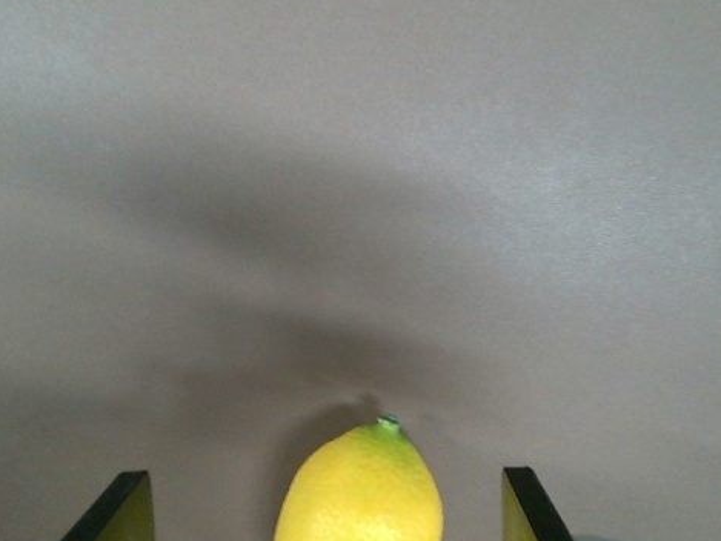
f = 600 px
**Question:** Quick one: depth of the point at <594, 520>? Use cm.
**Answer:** 25.0 centimeters

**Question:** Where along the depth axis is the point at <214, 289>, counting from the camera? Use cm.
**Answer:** 25.4 centimeters

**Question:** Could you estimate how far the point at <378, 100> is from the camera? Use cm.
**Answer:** 23.9 centimeters

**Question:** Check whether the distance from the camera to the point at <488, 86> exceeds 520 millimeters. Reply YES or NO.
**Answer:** NO

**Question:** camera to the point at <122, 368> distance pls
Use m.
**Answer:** 0.262 meters

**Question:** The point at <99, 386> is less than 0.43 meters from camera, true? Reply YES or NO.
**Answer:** YES

